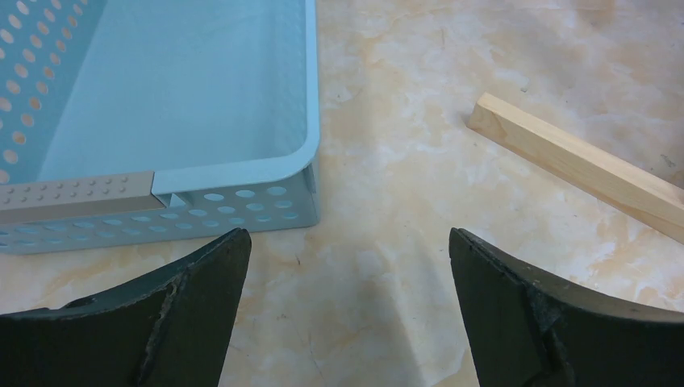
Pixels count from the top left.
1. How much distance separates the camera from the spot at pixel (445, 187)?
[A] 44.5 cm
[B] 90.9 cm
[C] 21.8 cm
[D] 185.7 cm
C
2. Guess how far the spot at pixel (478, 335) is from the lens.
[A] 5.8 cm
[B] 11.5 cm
B
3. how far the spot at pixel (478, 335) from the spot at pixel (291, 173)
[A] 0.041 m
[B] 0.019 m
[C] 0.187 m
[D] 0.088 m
D
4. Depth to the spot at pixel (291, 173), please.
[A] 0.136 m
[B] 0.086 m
A
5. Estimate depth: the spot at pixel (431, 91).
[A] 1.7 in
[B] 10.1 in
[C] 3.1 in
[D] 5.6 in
B
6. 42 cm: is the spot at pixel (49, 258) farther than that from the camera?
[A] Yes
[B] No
B
